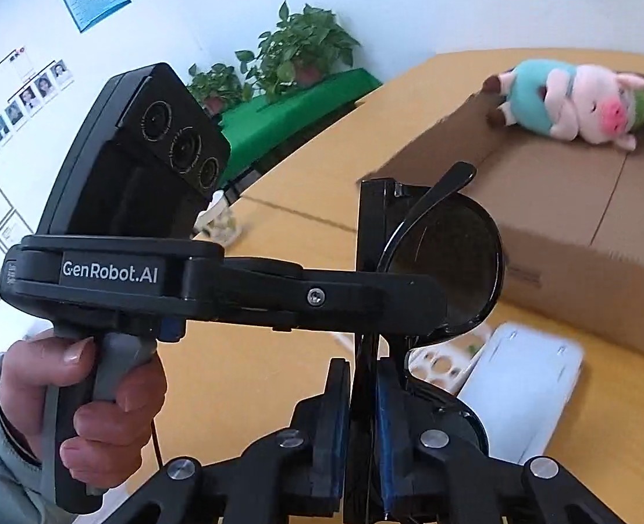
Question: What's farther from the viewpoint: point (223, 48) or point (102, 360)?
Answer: point (223, 48)

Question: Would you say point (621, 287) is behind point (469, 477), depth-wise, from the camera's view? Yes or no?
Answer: yes

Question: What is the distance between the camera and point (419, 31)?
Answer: about 92.1 centimetres

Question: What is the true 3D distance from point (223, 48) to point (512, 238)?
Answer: about 218.4 centimetres

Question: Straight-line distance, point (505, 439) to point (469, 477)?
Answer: about 13.2 centimetres

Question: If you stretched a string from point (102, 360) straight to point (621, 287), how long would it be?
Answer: about 25.2 centimetres

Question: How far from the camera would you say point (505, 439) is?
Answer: about 15.7 centimetres

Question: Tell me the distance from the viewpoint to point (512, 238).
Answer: about 19.1 centimetres

